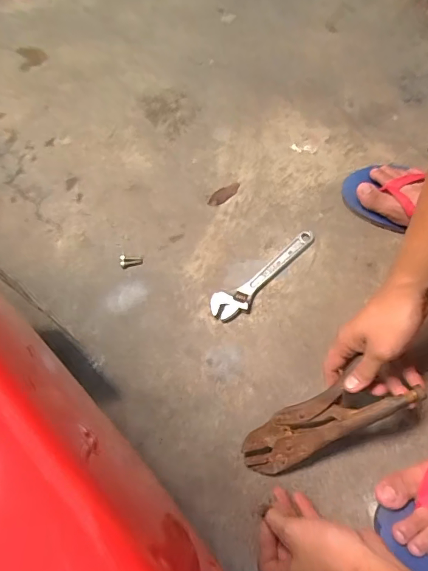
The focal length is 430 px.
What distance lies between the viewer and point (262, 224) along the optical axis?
26.55 inches

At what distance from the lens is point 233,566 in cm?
47.5

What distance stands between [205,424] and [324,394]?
0.166m

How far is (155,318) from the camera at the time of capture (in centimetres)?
62.2

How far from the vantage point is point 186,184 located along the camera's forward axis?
0.723 m

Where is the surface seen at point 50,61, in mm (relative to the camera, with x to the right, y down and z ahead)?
(-314, -433, 869)

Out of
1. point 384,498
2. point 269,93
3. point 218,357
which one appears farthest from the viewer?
point 269,93

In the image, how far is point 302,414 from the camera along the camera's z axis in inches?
19.42

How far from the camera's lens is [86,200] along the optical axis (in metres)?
0.723

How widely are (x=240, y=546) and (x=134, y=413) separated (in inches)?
8.13

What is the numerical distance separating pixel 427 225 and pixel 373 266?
9.63 inches

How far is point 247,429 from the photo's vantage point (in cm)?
54.2

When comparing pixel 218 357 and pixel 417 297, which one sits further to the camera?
pixel 218 357

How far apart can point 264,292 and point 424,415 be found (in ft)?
0.890

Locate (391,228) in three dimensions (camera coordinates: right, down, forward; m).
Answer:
(0.273, -0.087, 0.646)

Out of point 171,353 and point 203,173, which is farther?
point 203,173

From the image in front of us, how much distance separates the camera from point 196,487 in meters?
0.512

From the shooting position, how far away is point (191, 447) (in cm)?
54.2

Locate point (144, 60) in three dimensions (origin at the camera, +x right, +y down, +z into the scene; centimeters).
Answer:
(-13.3, -43.2, 85.3)

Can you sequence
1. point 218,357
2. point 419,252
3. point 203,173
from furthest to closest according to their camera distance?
point 203,173, point 218,357, point 419,252

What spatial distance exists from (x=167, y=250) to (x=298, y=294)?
0.704 feet

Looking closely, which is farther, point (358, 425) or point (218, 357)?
point (218, 357)

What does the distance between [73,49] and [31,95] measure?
133 mm
